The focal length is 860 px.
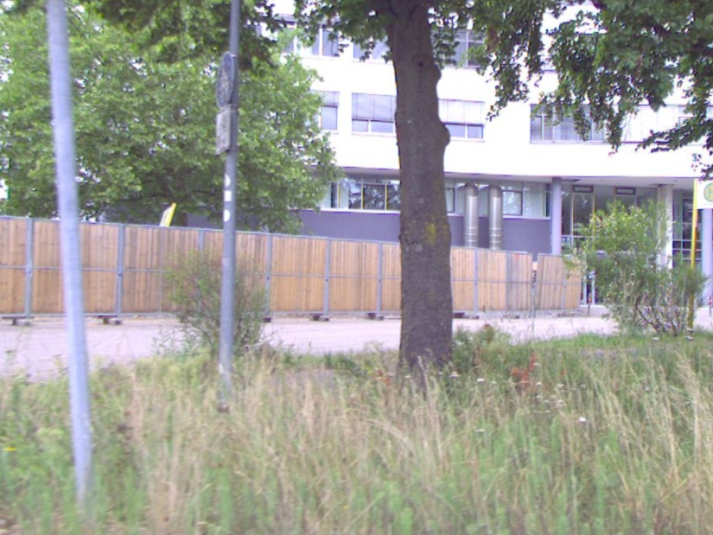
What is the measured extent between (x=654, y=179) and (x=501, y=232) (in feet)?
29.3

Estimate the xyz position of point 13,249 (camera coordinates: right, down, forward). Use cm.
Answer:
(-708, -35, 1795)

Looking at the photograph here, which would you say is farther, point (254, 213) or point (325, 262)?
point (254, 213)

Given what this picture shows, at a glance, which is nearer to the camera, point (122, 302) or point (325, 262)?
point (122, 302)

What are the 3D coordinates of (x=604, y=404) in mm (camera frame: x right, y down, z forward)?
(1892, 1004, 6477)

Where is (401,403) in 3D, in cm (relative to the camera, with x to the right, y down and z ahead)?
(36, 106, 691)

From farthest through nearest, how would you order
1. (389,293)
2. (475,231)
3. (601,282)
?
(475,231) > (389,293) > (601,282)

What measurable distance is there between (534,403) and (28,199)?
2683 cm

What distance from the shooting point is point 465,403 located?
680 cm

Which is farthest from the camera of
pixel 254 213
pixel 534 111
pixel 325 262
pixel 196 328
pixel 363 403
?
pixel 254 213

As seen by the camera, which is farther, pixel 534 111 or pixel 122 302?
pixel 122 302

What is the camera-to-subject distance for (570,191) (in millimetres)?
49120

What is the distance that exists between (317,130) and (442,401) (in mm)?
25011

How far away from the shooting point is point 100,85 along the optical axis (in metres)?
26.3

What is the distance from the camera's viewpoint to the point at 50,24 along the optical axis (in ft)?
11.8

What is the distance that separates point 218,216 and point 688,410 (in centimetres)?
2436

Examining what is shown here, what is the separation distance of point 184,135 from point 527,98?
52.4ft

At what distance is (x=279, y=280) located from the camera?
2223 cm

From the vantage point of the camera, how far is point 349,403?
678 cm

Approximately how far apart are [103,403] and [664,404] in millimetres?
4285

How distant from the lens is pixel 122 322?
63.8 ft

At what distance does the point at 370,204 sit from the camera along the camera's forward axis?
4987 cm

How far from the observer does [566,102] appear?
14352mm
